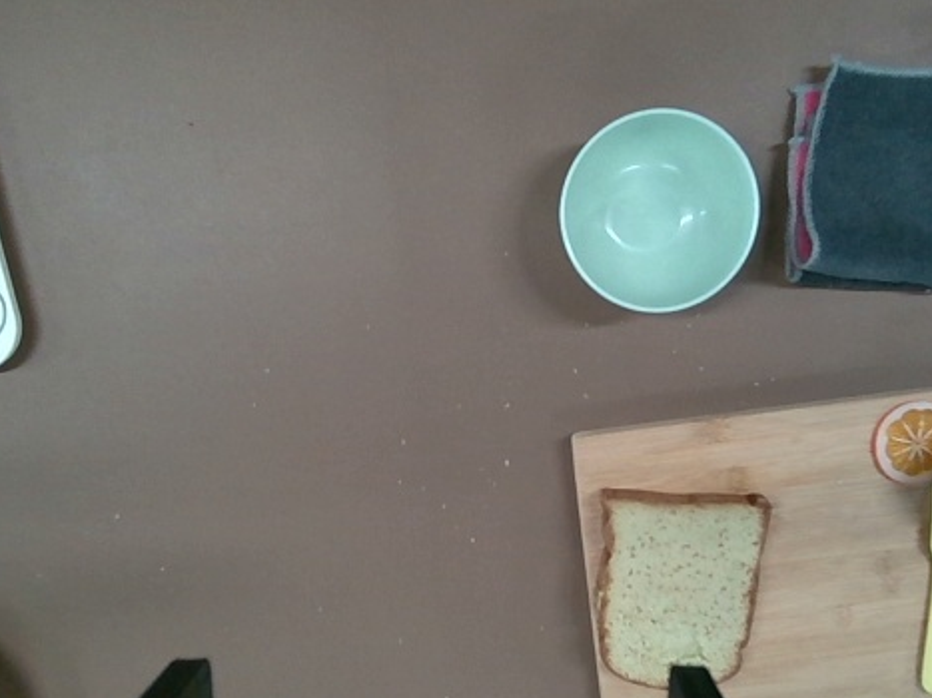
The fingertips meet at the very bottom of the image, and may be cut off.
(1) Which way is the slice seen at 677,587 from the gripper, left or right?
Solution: Right.
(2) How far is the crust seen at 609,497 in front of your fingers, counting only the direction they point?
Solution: 14.1 inches.
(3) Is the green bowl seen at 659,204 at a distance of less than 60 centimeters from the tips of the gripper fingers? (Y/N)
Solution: Y.
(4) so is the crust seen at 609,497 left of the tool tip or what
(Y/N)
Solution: N.
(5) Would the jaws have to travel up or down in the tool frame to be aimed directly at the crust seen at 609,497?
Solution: Down.
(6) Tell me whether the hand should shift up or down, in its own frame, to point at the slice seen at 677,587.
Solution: Down.
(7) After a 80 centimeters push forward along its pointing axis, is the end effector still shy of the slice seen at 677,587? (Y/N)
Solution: N.
